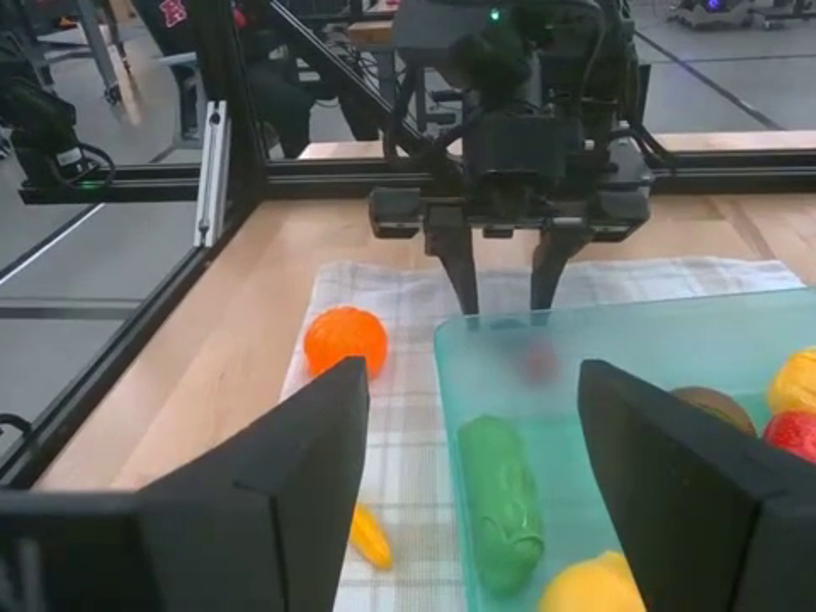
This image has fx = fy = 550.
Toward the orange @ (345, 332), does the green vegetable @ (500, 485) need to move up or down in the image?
up
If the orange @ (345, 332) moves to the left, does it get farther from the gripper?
yes
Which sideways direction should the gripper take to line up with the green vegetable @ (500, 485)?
right
